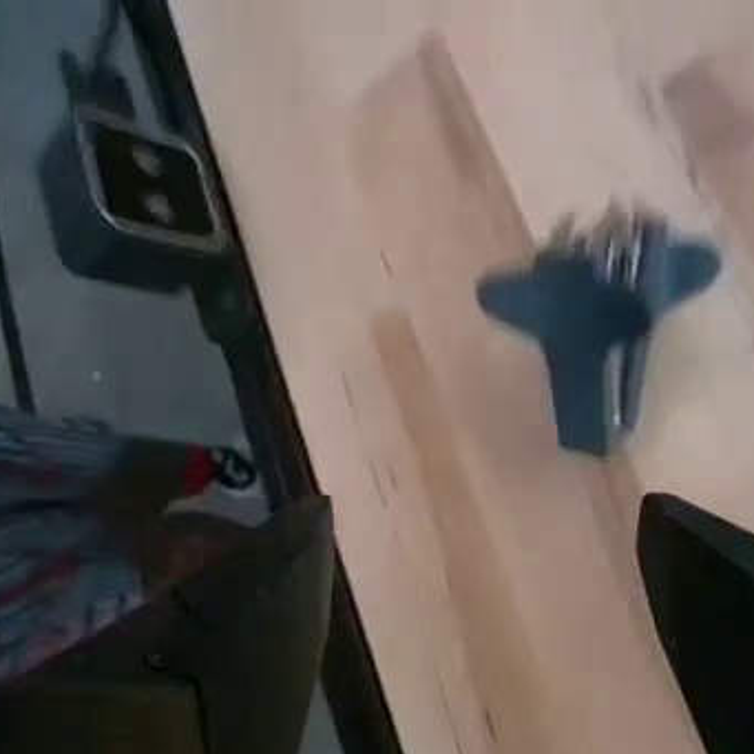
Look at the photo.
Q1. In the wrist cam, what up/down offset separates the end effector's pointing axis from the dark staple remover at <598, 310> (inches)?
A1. 1 inch up

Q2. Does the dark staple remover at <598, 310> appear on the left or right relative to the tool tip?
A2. right

